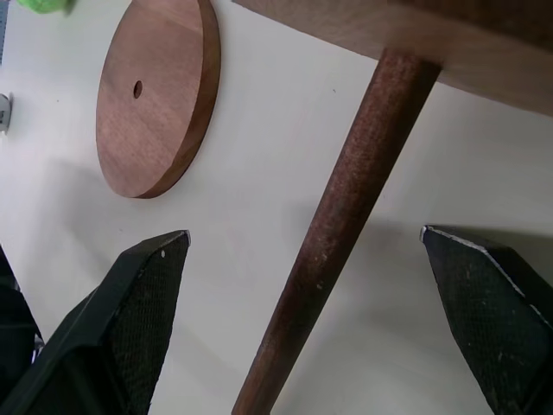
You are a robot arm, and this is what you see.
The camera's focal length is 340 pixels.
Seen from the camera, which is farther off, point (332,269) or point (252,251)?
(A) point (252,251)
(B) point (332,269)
(A) point (252,251)
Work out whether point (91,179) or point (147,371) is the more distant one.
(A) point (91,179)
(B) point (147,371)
(A) point (91,179)
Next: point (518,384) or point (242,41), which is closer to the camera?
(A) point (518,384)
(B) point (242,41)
(A) point (518,384)
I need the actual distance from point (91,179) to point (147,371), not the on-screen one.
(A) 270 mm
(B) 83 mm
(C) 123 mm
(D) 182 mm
(A) 270 mm
